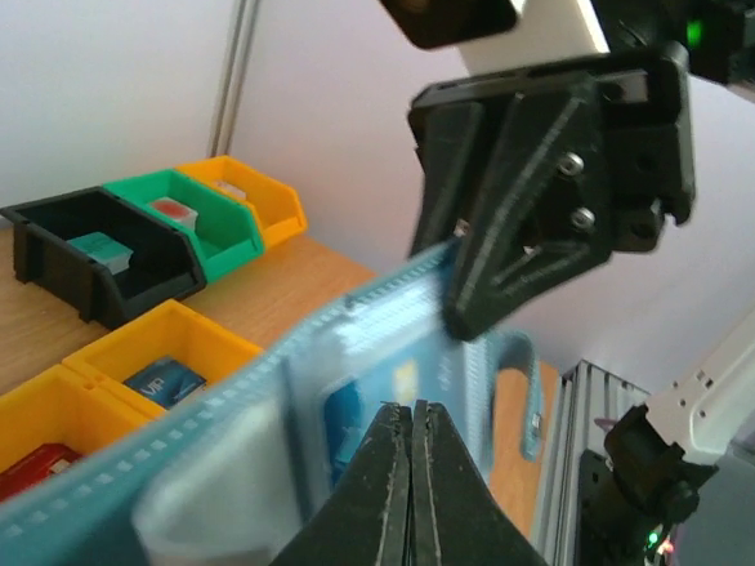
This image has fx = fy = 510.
Moving the sleeved card at (345,408) over to the red card at (36,464) requires a horizontal shift in the frame to the left.
toward the sleeved card at (345,408), the camera-relative depth direction for the red card at (36,464): closer
best vertical move in the frame to get away from the red card at (36,464): up
